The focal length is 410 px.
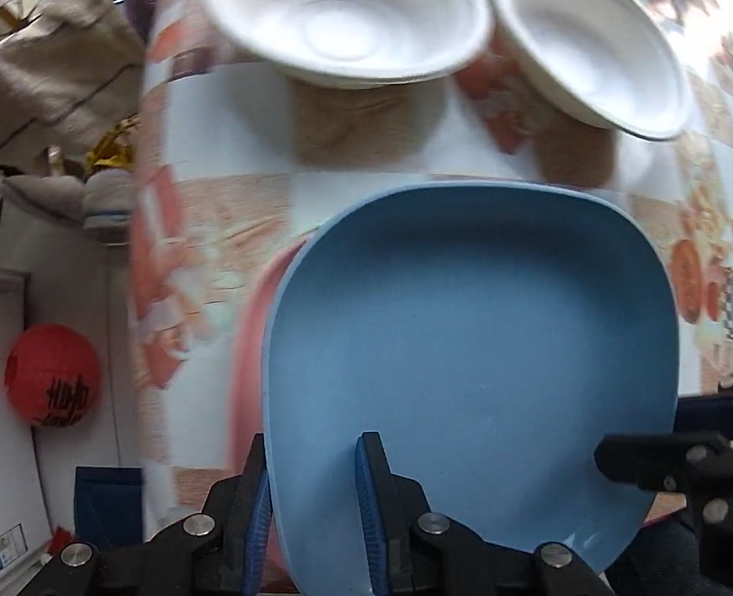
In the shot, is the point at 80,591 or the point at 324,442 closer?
the point at 80,591

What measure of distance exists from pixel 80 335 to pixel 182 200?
69.9 centimetres

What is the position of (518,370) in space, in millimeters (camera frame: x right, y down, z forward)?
(51, 23, 128)

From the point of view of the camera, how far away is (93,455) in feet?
2.14

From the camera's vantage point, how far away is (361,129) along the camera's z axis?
0.18 metres

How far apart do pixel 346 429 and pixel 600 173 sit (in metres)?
0.19

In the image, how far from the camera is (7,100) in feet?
0.71

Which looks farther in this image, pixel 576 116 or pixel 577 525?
pixel 576 116

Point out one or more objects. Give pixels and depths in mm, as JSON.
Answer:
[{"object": "checkered table", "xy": [220, 108], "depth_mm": 168}, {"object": "red lantern", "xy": [52, 375], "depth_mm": 541}]

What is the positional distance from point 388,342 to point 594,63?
0.744 ft

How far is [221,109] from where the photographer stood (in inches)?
6.60

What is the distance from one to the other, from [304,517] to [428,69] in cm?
16.5

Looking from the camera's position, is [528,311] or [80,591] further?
[528,311]

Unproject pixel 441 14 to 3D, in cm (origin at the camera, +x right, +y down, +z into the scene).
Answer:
(4.5, -15.3, 18.1)

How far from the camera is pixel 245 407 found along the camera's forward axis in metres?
0.16

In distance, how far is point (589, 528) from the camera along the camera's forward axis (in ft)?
0.41

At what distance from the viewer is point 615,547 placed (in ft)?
0.38

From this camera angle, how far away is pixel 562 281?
0.427 feet
